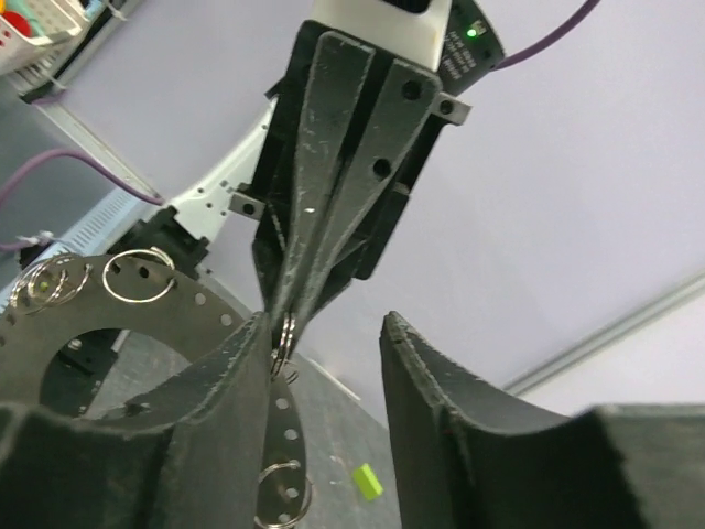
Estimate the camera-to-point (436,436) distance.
2.9 inches.
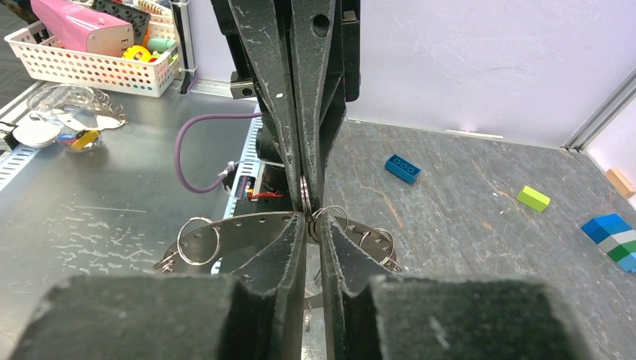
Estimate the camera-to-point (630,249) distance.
22.0 inches.
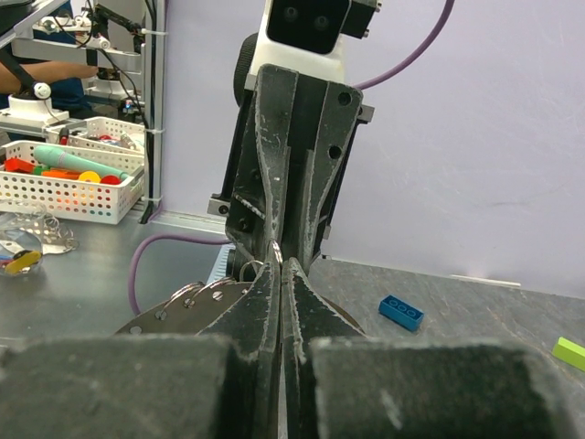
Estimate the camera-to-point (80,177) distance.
28.9 inches.
